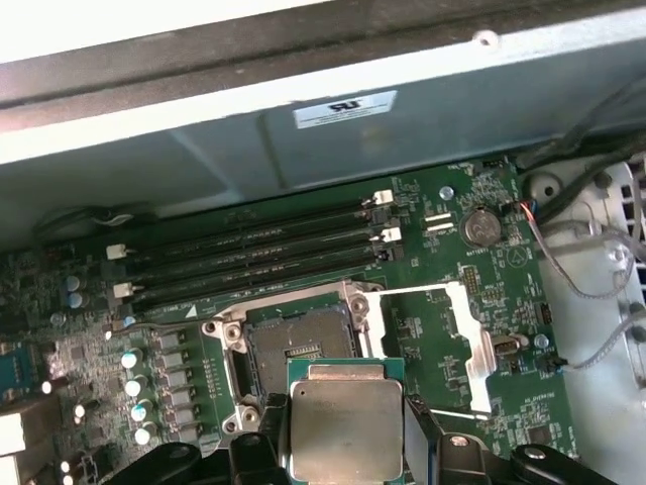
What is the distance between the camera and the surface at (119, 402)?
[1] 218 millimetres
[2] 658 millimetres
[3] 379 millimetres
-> [1] 218 millimetres
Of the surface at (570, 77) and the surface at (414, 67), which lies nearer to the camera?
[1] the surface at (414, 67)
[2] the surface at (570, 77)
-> [1] the surface at (414, 67)
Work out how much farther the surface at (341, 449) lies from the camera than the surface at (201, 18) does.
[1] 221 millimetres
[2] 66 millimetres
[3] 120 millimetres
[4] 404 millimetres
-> [2] 66 millimetres
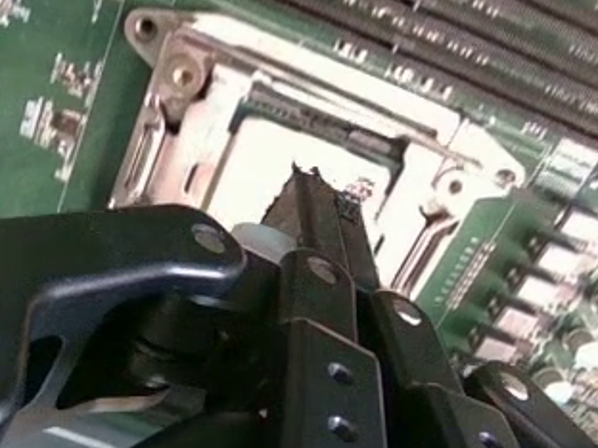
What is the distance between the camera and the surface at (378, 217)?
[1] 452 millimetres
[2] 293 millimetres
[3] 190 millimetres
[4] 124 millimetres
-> [3] 190 millimetres
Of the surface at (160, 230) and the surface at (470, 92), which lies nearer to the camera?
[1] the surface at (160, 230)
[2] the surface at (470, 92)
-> [1] the surface at (160, 230)
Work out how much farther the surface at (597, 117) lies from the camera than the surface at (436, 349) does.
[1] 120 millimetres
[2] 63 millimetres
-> [2] 63 millimetres
